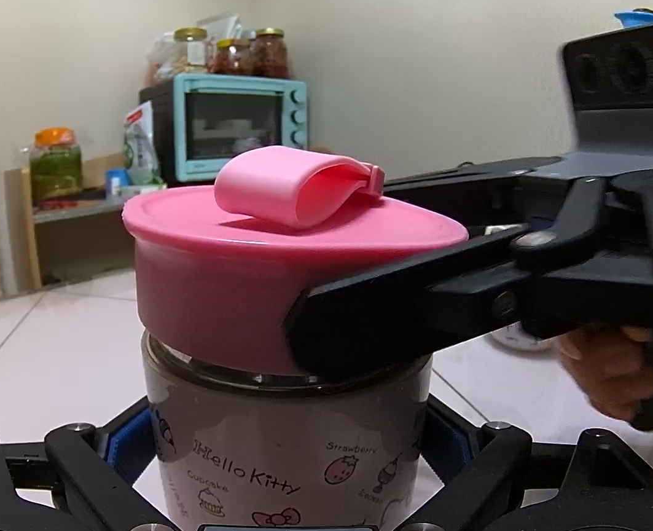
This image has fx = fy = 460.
From the lens, the surface at (513,117) is about 91.1 cm away.
Of the surface at (238,104) and the surface at (429,289), the lower depth value goes to the surface at (429,289).
In terms of distance to the camera, between the surface at (507,118) and the surface at (255,132) the larger belongs to the surface at (255,132).
The z-distance from the camera to the surface at (17,17) is 88.9 cm.
The camera is separated from the surface at (490,5) by 88.0 cm.
The distance separating the surface at (255,132) and the surface at (513,117) is roughly 69.6 cm.
The vector from the surface at (238,104) to the surface at (17,17) has a length of 68.4 cm.
